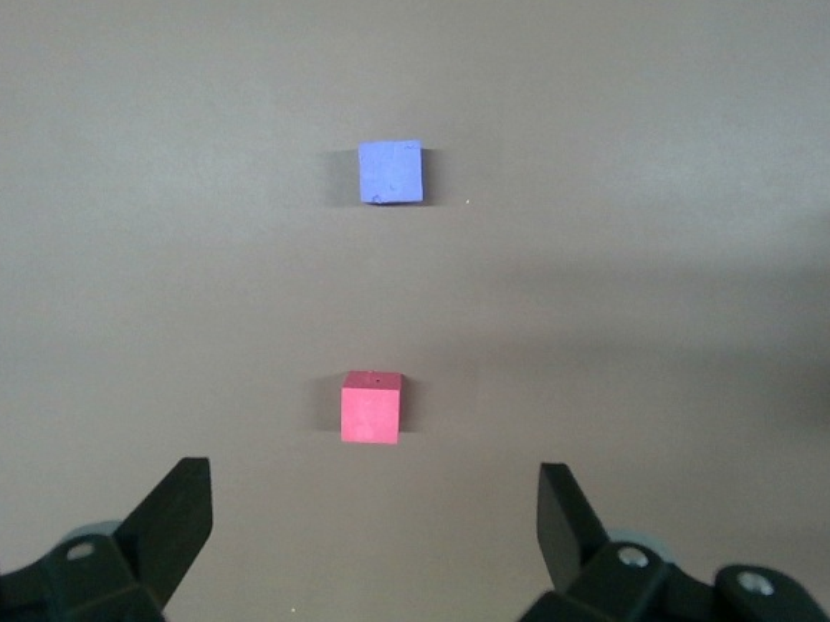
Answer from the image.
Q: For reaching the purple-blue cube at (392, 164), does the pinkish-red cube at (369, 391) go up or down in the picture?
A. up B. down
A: A
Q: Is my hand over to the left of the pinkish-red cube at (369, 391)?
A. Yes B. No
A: B
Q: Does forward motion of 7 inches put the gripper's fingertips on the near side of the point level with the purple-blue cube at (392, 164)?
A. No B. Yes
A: B
